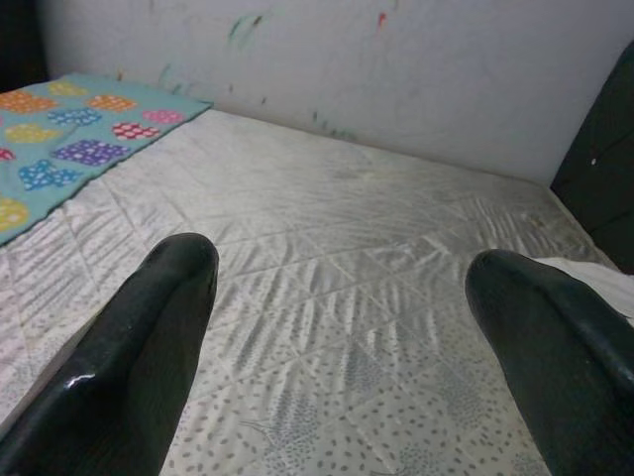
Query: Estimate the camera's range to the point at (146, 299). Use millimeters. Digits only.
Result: 69
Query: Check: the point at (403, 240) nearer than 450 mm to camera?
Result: No.
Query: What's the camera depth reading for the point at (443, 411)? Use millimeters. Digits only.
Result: 539
